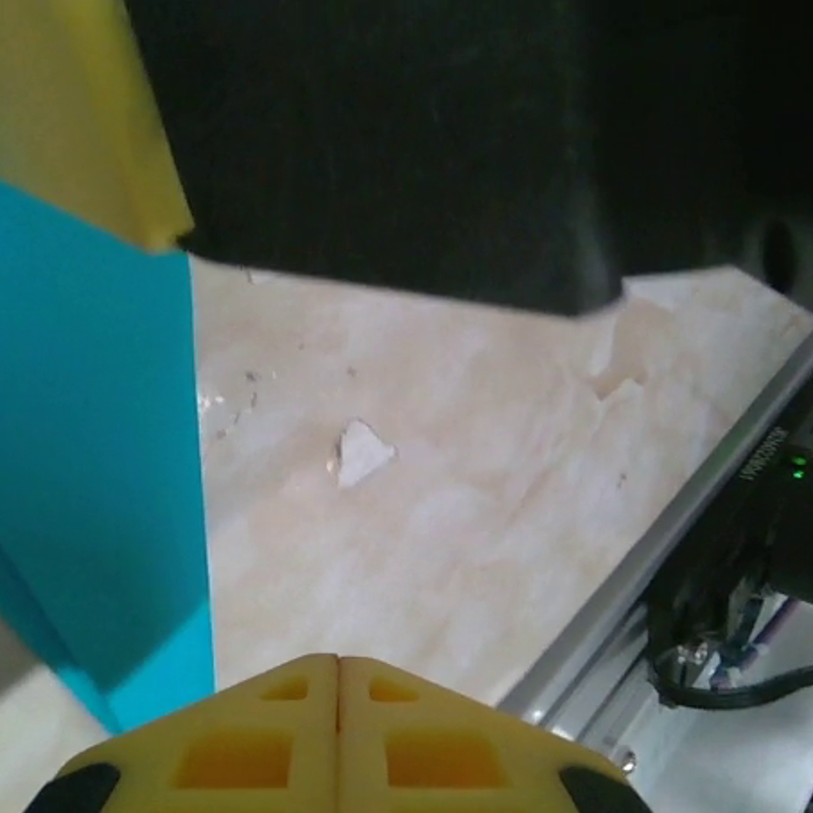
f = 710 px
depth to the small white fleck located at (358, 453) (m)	0.134
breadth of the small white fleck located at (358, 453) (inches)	0.5
